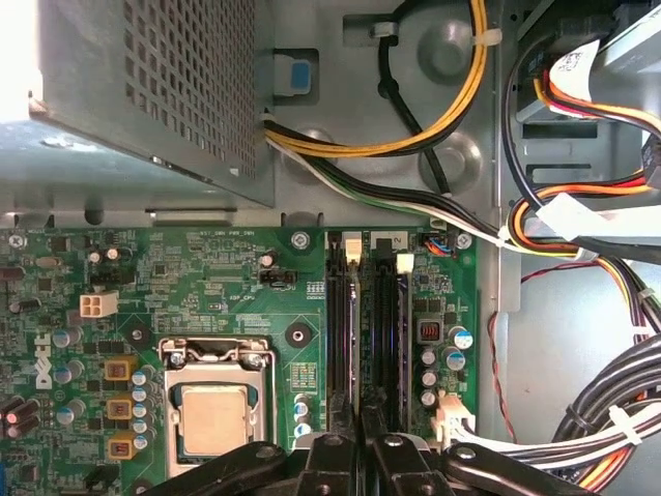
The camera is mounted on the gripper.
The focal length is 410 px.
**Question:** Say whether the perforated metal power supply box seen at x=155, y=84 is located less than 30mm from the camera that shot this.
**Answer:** No.

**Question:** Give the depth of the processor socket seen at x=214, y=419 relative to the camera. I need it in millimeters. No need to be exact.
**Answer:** 182mm.

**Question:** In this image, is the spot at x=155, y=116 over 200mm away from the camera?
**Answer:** No.

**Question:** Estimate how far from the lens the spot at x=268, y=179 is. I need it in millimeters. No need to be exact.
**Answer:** 181mm.

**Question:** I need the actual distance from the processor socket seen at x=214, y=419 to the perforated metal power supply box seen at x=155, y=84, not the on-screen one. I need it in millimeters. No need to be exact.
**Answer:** 154mm.

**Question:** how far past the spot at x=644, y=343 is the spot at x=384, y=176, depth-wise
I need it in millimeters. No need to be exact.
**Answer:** 59mm.

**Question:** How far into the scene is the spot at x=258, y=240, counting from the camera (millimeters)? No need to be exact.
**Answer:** 187mm.

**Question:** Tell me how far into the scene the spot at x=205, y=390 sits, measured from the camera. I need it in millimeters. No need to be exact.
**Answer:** 182mm.

